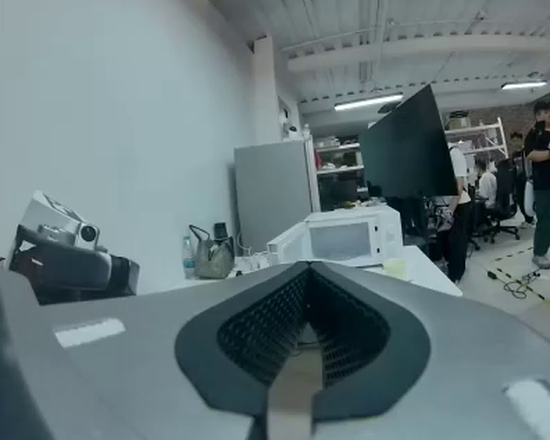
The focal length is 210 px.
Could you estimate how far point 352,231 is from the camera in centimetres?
98.3

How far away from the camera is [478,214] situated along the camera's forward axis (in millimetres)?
2115

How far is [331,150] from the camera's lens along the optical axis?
375.3cm

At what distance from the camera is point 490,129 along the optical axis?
7.924ft

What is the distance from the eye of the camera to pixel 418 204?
146.9cm

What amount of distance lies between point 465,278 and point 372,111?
3345mm

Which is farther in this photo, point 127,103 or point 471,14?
point 471,14

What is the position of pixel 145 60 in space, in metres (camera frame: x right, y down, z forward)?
(-0.723, -0.759, 0.824)

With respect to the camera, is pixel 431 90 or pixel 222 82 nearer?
pixel 431 90

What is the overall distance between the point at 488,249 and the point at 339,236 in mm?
2584

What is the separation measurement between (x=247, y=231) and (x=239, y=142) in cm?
77.5

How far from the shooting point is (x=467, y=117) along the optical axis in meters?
2.492

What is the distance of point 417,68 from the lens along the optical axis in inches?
90.10

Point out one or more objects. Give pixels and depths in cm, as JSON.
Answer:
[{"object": "microwave", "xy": [345, 235], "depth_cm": 99.5}]

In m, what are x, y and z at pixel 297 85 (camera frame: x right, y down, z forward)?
(0.327, -2.277, 3.062)

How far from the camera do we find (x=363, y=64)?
2.345m

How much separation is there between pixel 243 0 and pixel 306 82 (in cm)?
190.7

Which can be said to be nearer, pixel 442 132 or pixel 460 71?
pixel 442 132
